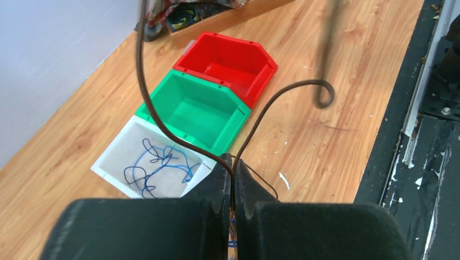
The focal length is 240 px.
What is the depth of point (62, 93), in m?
0.600
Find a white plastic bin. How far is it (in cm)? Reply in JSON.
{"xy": [149, 166], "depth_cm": 46.6}
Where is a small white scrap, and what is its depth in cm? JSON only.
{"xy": [283, 178], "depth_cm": 40.7}
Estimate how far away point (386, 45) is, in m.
0.499
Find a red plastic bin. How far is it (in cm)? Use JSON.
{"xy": [224, 59], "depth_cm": 54.3}
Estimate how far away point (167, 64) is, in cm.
60.5
